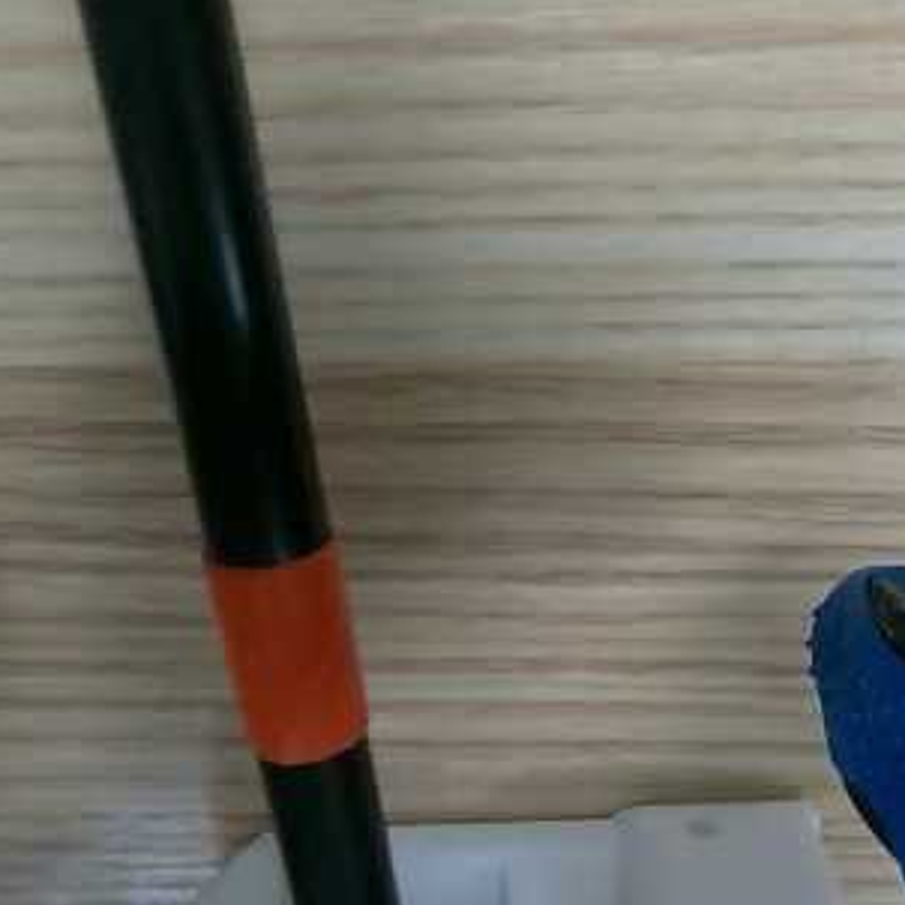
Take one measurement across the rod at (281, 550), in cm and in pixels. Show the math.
Actual size: about 1.2 cm
Endpoints: (208, 565), (335, 540)
Apparent size = sqrt((335 - 208)^2 + (565 - 540)^2) = 129 px
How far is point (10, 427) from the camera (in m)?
0.129
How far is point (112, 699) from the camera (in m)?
0.148
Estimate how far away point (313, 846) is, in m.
0.121
